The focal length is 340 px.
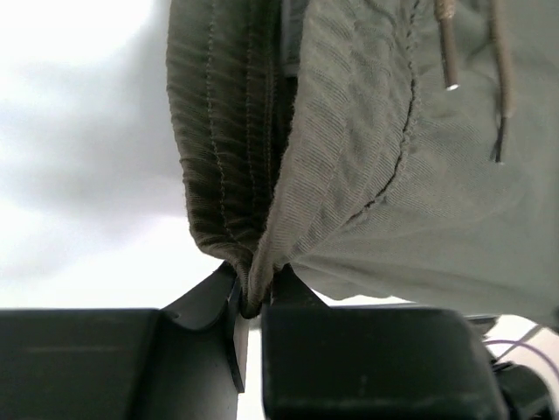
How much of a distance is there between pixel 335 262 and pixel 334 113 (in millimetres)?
112

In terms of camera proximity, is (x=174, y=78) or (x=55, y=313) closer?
(x=55, y=313)

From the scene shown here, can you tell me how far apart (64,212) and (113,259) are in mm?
48

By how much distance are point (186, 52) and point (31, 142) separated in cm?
9.5

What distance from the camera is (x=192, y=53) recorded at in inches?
5.39

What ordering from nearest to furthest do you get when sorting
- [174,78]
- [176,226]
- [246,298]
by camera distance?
[246,298] → [174,78] → [176,226]

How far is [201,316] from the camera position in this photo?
7.4 cm

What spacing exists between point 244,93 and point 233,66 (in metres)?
0.012

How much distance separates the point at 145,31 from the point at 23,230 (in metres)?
0.131

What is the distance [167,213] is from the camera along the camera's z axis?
222mm

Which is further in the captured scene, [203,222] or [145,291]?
[145,291]

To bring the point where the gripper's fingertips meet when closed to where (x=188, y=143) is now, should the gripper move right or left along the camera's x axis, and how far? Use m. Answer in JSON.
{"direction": "left", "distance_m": 0.029}

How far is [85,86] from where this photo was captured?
16.1 centimetres

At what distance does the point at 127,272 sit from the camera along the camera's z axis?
0.788 feet

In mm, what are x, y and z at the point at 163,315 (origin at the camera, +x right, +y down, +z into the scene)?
(-13, 12, 42)

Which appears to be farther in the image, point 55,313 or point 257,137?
point 257,137

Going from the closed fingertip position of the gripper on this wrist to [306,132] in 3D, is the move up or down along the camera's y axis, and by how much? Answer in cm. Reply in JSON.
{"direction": "up", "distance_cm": 4.4}

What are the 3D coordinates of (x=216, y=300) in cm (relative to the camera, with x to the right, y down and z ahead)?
(-1.4, 2.2, 8.6)

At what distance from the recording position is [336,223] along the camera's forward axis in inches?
6.16

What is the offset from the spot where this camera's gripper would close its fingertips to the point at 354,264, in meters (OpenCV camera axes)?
(0.057, 0.016, 0.068)

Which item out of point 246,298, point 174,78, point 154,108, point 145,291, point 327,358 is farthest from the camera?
point 145,291

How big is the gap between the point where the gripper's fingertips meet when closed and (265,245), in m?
0.031

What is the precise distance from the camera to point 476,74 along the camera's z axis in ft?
0.692

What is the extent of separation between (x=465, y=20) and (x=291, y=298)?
20.1 centimetres

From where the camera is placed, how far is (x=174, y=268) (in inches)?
10.00

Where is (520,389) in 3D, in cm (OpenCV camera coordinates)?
(2.2, 1.6, 3.0)

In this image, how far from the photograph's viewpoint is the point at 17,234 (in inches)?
7.63
